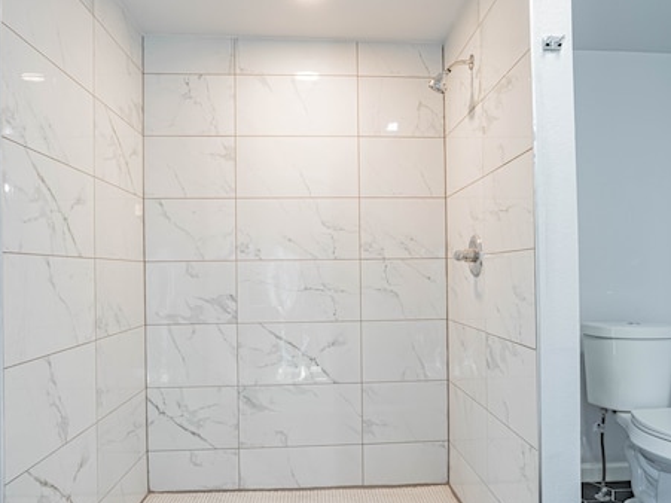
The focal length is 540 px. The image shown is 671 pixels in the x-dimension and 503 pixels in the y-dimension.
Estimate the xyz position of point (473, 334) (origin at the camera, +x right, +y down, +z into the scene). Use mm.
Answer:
(537, 321, 2080)

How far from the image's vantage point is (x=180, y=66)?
2.48m

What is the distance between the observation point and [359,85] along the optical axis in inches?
98.9

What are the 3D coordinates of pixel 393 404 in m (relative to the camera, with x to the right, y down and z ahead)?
(0.27, 0.70, 2.47)

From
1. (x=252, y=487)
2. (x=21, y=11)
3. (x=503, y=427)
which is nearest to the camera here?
(x=21, y=11)

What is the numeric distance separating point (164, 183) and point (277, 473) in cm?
141

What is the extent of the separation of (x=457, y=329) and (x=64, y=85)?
1726 millimetres

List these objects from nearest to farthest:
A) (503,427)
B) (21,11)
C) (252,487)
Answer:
(21,11)
(503,427)
(252,487)

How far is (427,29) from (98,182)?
4.97ft

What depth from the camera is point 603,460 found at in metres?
2.51

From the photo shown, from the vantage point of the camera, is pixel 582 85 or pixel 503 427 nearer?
pixel 503 427

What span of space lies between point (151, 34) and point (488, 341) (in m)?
1.96

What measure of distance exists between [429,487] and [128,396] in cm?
138

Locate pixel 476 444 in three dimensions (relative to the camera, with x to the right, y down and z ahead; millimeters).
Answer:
(543, 740, 2048)

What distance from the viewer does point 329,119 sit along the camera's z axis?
250cm

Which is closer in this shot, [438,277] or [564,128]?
[564,128]

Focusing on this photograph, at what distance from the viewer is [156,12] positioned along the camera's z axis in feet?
7.42

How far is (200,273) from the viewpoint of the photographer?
2445mm

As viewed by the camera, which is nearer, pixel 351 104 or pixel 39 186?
pixel 39 186

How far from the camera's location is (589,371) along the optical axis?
99.3 inches

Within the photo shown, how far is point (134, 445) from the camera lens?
7.36 feet

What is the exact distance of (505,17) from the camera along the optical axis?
1719 millimetres

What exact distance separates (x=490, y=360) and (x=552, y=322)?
0.45 m
